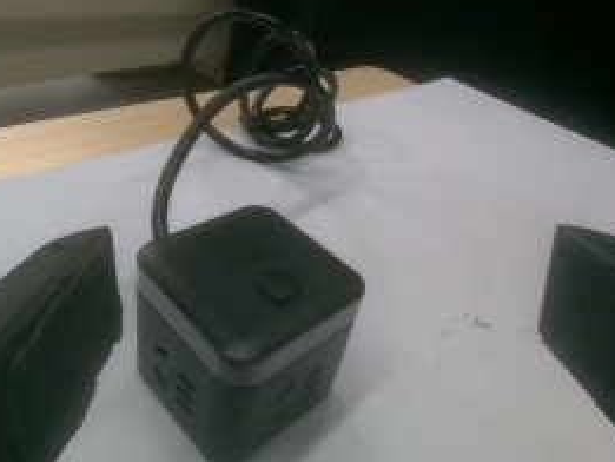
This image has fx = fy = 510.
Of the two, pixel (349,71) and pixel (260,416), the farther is pixel (349,71).
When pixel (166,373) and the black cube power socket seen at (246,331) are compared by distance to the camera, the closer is the black cube power socket seen at (246,331).
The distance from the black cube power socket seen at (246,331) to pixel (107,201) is 16.8 centimetres.
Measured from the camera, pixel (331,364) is 18.6 centimetres away.
